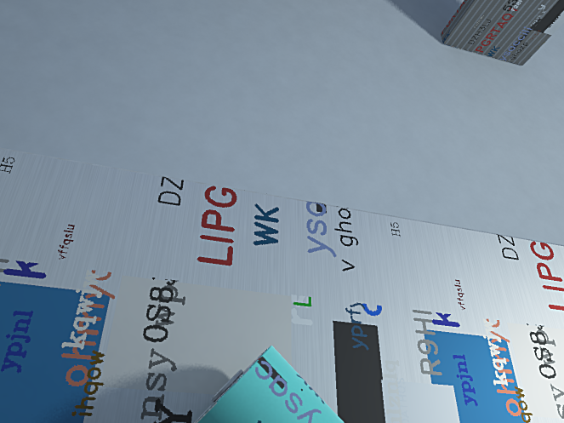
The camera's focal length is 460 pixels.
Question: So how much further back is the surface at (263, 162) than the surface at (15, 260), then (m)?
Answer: about 0.95 m

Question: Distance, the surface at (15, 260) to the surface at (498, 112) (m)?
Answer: about 1.56 m

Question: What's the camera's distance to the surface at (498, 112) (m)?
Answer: about 1.47 m

